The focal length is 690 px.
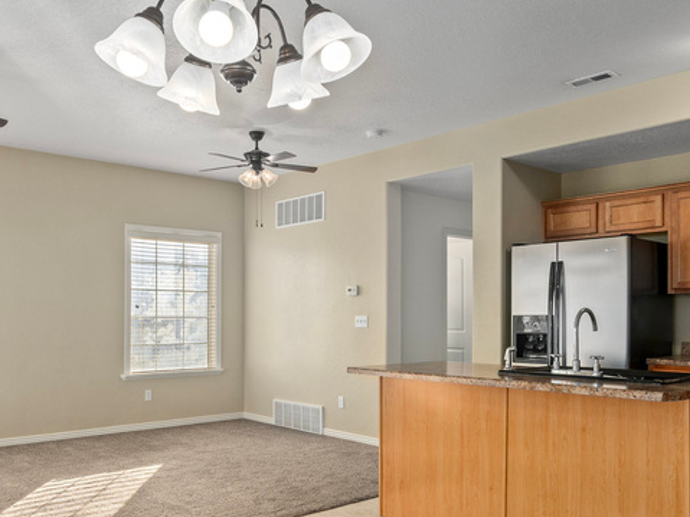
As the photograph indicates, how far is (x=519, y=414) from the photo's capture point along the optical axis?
3417mm

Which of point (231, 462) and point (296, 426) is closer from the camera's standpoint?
point (231, 462)

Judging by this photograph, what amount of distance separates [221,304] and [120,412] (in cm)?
169

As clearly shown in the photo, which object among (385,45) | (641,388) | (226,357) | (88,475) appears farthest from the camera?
(226,357)

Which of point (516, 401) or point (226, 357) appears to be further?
point (226, 357)

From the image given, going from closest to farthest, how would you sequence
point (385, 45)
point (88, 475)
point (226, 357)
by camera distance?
point (385, 45)
point (88, 475)
point (226, 357)

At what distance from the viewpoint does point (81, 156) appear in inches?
269

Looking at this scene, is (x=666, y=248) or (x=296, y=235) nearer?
(x=666, y=248)

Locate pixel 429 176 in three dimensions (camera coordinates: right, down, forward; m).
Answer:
(0.75, -0.72, 6.37)

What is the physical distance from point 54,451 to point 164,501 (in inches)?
84.0

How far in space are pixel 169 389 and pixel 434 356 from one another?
2.90 meters

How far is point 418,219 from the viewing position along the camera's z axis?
713 cm

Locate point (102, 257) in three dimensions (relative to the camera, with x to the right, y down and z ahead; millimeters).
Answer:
(-2491, 1, 6979)

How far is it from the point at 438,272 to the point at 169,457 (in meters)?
3.36

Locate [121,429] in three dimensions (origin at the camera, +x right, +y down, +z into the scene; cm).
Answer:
(-233, 179, 690)

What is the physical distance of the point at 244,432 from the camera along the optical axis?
22.8 feet

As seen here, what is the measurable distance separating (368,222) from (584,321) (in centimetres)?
241

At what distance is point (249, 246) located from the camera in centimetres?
812

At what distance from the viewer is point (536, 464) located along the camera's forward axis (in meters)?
3.32

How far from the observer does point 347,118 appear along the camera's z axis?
221 inches

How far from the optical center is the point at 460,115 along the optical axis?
5.56 m

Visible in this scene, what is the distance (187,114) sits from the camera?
541 centimetres

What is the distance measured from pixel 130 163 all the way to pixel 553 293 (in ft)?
14.6
